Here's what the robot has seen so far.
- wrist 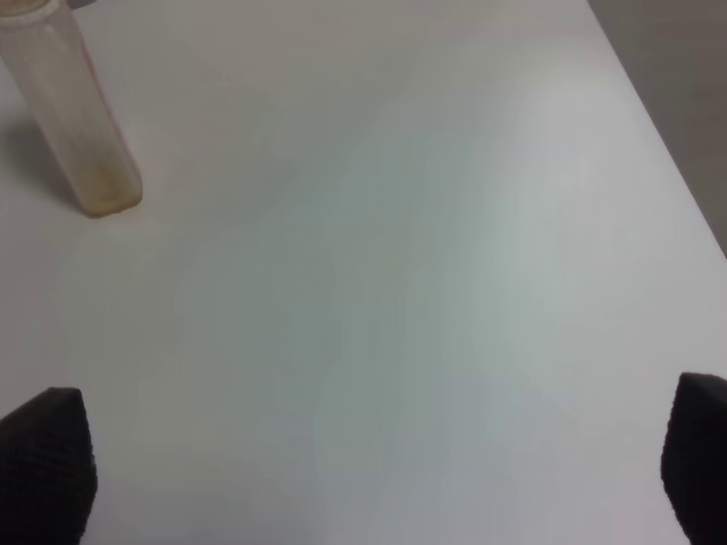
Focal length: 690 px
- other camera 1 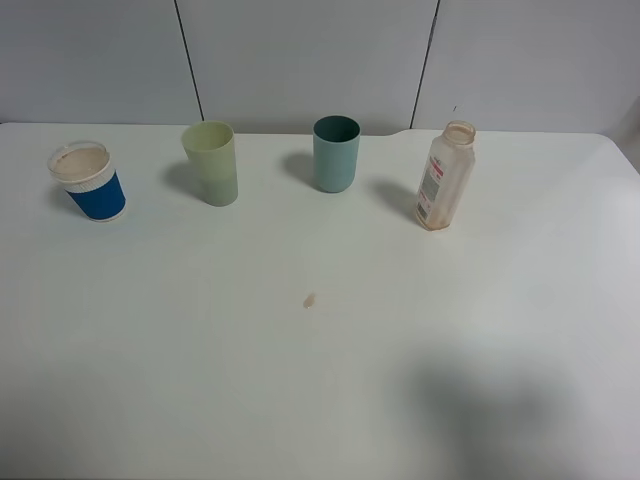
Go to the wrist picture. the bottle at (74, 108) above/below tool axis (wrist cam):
Up 0.008 meters.
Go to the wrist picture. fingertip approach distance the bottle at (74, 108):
0.303 meters.
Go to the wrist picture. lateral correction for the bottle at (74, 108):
Left 0.157 meters.
